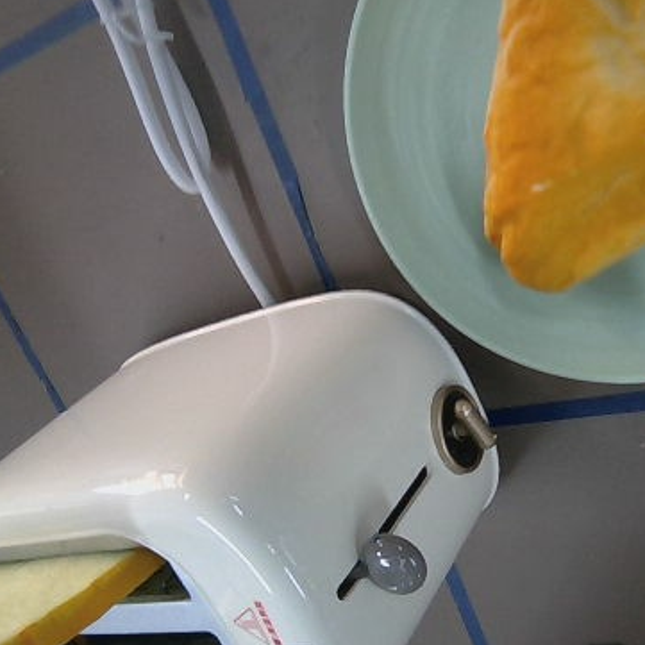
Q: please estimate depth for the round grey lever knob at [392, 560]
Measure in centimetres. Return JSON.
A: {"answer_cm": 28.6}
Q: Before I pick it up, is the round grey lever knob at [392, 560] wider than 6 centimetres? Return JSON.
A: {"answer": false}
